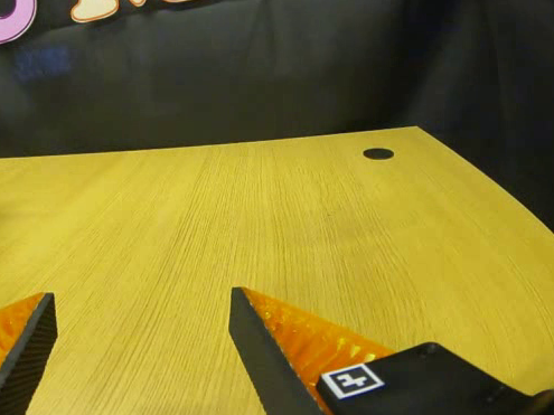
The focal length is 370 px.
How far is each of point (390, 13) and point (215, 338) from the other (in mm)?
700

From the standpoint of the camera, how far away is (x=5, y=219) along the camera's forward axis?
43.0 cm

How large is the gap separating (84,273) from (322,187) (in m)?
0.328

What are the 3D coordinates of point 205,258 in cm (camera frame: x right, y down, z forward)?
(-6.9, 5.8, 36.1)

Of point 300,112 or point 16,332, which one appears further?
point 300,112

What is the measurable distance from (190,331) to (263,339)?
168mm

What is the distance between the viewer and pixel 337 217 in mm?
430

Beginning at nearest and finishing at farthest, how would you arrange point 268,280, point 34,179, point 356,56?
point 268,280 → point 34,179 → point 356,56

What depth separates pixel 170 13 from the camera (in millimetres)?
606

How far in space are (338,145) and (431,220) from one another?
0.314 m

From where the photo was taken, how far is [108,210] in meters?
0.461

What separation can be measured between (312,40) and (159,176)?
1.354ft

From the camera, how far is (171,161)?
64.3 cm

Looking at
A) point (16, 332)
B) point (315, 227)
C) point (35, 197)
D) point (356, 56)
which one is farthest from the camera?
point (356, 56)

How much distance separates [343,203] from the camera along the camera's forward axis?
463mm

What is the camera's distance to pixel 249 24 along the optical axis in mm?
625

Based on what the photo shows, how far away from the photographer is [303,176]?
1.796ft

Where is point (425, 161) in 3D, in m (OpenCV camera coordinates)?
(0.253, -0.073, 0.568)

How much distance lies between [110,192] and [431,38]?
71.8 centimetres

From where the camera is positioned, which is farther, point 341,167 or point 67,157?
point 67,157

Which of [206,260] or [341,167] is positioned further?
[341,167]

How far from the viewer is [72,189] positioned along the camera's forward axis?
21.15 inches

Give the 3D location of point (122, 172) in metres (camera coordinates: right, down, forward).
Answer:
(-0.269, -0.069, 0.600)
